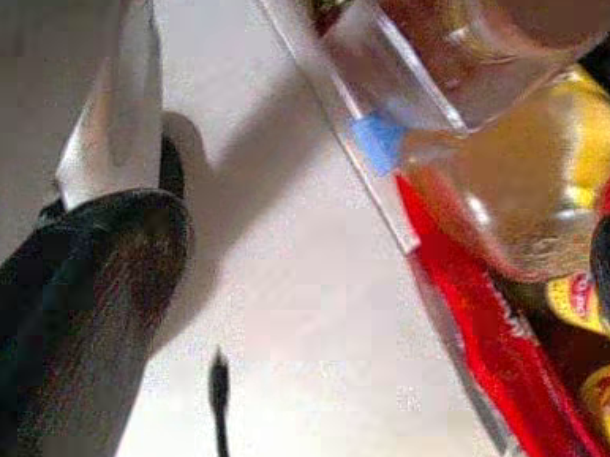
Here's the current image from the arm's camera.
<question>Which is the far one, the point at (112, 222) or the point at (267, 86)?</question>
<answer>point at (267, 86)</answer>
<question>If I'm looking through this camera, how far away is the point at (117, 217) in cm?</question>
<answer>8.3</answer>
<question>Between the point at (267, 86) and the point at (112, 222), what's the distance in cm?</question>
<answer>53.6</answer>
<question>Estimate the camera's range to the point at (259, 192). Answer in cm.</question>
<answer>62.1</answer>
